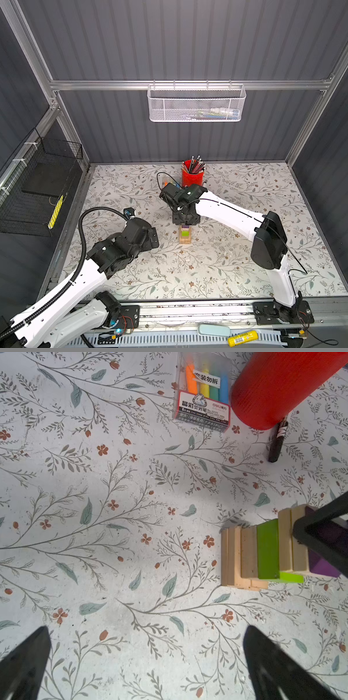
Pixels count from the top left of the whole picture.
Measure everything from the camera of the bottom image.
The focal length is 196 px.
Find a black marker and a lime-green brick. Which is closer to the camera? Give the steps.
Black marker: pixel (277, 442), depth ≈ 33.9 cm
Lime-green brick: pixel (268, 551), depth ≈ 21.4 cm
Comparison: 21.4 < 33.9
Closer: lime-green brick
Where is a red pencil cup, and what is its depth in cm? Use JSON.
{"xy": [274, 388], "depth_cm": 29.0}
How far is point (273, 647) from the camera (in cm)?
7.8
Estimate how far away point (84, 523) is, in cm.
25.5
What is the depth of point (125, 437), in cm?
29.6
